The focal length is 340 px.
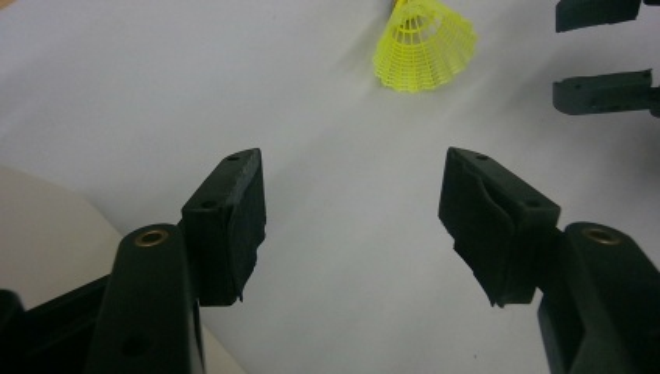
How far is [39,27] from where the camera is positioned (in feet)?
0.744

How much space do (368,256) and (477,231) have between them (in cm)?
13.8

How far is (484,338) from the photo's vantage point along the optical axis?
0.719 ft

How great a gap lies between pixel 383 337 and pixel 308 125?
0.147m

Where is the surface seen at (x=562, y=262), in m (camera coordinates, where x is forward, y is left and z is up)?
(0.069, -0.048, -0.015)

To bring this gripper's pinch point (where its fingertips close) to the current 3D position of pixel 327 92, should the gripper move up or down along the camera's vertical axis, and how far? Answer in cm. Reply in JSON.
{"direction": "up", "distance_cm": 6.9}

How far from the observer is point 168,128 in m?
0.223

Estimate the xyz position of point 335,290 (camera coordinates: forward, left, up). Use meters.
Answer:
(0.214, -0.003, -0.066)

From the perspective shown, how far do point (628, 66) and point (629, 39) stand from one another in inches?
1.00

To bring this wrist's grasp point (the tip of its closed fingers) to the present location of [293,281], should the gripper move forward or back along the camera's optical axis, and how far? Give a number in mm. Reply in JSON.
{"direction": "forward", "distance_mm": 101}

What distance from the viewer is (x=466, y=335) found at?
0.218 m

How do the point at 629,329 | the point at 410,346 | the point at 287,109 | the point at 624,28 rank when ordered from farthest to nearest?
the point at 624,28
the point at 287,109
the point at 410,346
the point at 629,329

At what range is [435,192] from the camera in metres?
0.235

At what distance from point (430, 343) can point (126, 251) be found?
0.200m

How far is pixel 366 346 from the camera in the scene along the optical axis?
0.210 metres

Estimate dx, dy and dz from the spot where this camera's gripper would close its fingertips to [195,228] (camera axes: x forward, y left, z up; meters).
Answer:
(-0.037, 0.039, -0.007)

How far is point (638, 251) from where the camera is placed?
0.066 m

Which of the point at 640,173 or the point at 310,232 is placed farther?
the point at 640,173

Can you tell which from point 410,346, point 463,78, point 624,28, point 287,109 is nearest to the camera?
point 410,346

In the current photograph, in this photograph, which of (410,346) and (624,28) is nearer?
(410,346)

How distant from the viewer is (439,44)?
0.240 m

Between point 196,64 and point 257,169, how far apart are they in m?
0.171

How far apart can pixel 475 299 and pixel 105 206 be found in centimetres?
24.5

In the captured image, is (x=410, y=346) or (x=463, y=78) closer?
(x=410, y=346)

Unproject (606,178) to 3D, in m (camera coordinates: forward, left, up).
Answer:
(0.253, -0.209, 0.007)

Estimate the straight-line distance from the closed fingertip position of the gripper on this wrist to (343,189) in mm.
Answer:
117

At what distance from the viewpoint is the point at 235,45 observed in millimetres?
240
